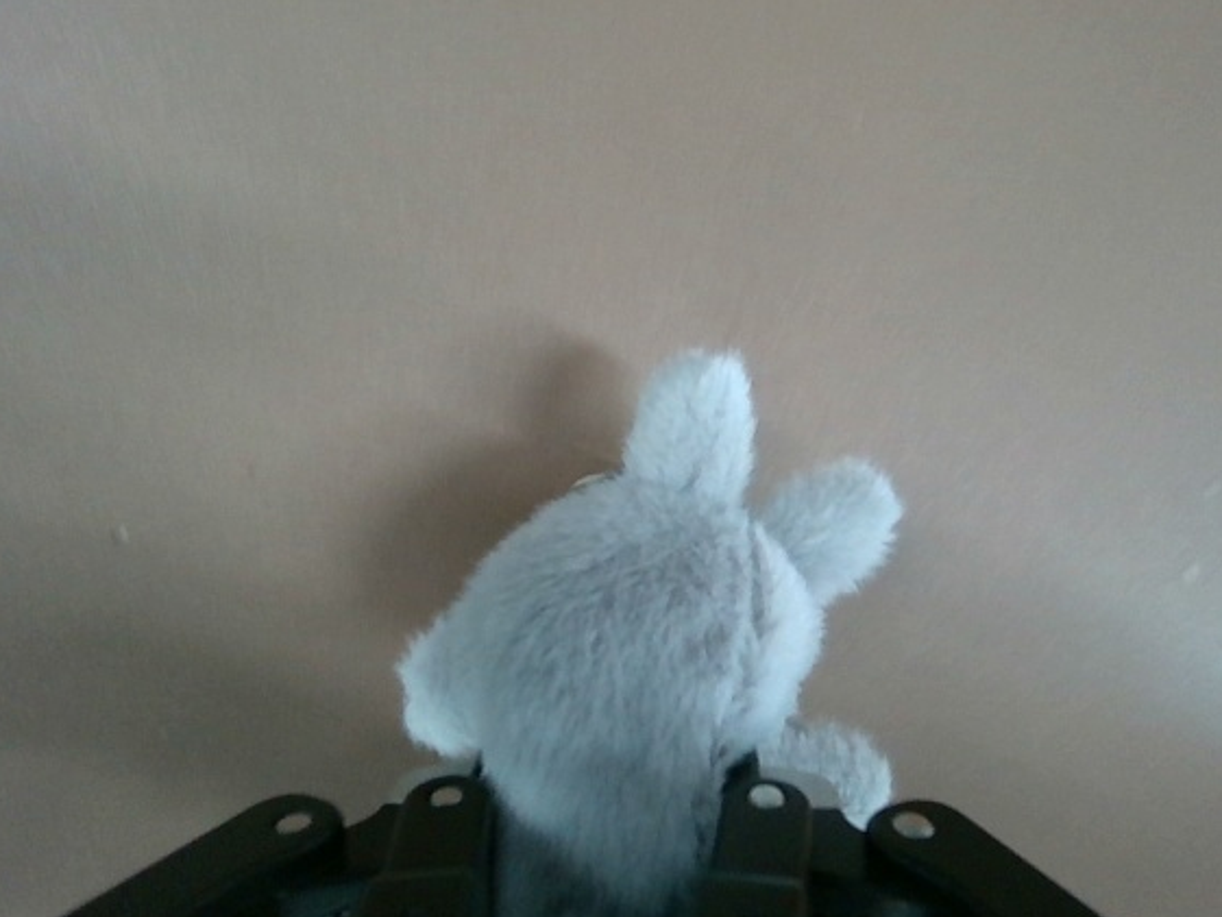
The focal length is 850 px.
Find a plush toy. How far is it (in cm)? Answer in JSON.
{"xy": [626, 647], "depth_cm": 12.1}
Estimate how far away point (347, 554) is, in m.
0.17
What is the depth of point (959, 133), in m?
0.20
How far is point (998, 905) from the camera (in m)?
0.10
